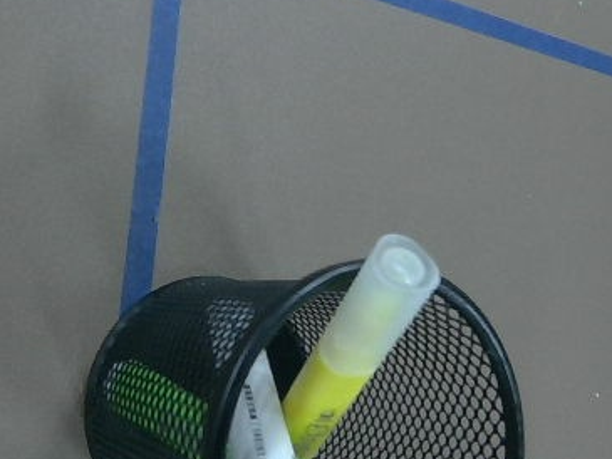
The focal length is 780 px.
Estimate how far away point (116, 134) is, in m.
0.254
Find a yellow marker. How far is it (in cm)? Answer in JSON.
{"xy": [398, 277], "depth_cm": 16.4}
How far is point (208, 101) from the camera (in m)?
0.271
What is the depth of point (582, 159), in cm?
36.5
